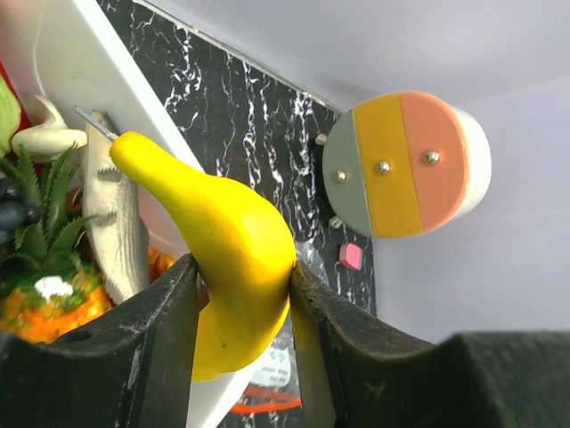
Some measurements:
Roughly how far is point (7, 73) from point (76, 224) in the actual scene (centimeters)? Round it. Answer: 16 centimetres
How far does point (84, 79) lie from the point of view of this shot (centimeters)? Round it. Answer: 30 centimetres
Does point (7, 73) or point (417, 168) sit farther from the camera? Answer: Point (417, 168)
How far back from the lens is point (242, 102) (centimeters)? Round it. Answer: 59 centimetres
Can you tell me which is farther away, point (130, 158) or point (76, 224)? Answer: Point (76, 224)
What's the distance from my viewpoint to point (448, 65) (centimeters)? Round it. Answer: 70 centimetres
